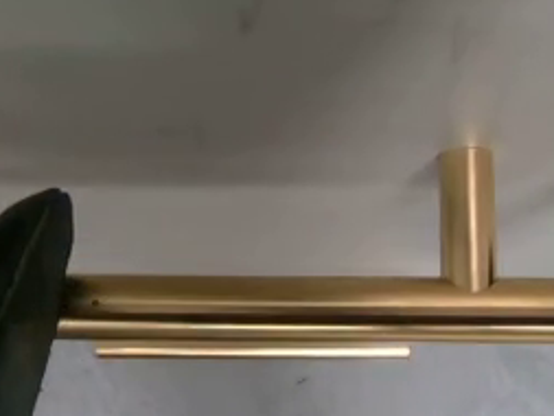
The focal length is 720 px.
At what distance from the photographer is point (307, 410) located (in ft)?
1.750

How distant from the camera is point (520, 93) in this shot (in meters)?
0.140

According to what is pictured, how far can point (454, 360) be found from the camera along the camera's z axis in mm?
534

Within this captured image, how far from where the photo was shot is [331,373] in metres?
0.536

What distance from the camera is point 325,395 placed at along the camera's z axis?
1.754 feet

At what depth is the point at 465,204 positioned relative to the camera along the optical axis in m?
0.162

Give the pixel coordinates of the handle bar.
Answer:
[193,303]

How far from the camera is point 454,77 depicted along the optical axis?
13.3cm

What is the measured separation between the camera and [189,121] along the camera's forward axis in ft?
0.537
